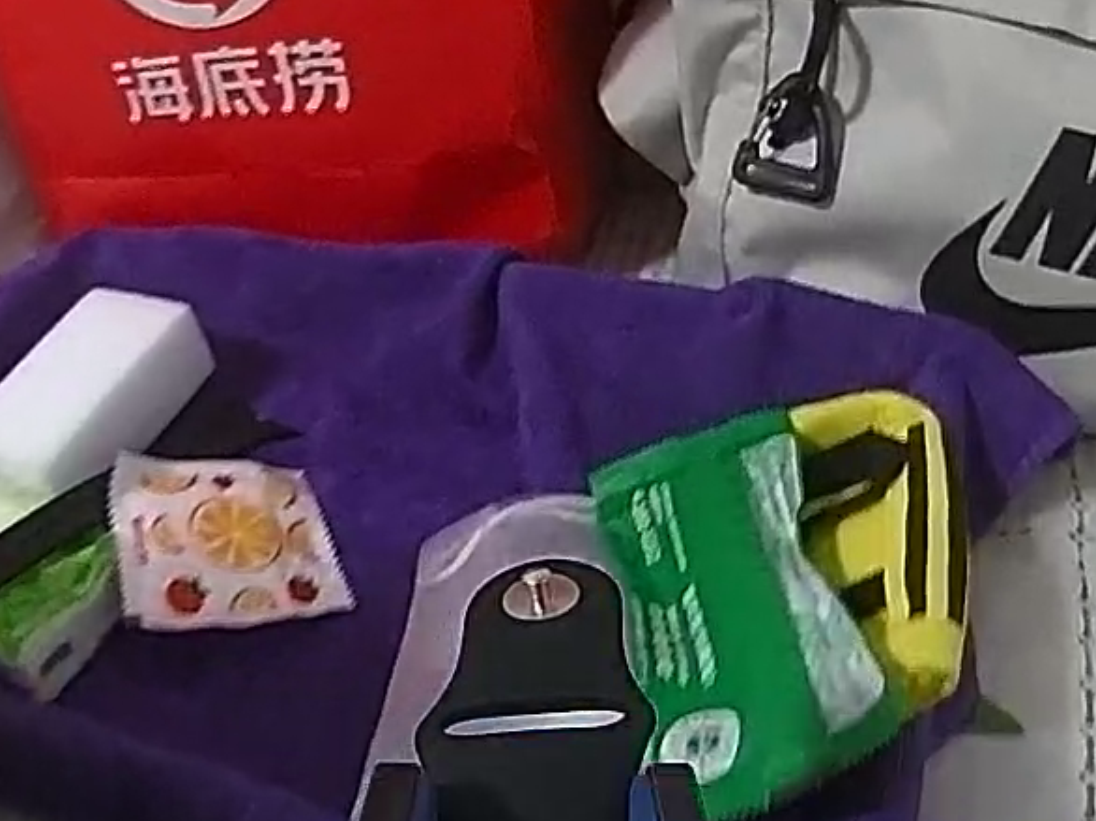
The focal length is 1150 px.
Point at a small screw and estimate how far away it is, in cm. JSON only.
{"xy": [541, 597], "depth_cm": 15.2}
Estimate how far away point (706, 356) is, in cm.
33.8
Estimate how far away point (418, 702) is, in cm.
27.4
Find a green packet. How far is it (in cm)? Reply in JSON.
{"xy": [752, 601], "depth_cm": 24.2}
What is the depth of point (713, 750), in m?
0.219
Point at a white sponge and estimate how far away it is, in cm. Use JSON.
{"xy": [77, 376], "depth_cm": 35.1}
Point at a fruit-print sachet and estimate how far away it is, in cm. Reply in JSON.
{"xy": [227, 545], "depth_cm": 31.6}
